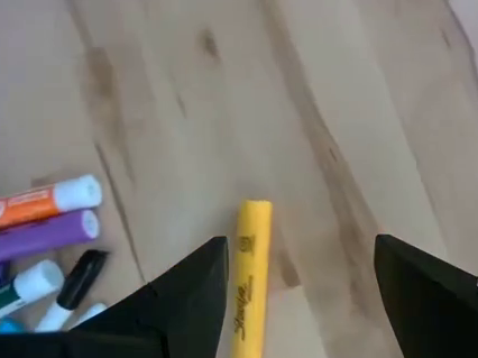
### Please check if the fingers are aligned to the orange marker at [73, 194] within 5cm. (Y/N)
N

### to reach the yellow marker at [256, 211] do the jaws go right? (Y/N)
N

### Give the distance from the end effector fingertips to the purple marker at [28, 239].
17.2cm

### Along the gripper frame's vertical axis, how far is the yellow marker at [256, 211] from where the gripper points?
2.4cm down

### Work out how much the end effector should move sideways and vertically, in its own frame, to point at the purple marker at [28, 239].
14.6cm left, then 3.9cm down

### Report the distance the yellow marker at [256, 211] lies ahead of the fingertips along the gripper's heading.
8.6cm

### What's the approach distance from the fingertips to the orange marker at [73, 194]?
9.0cm

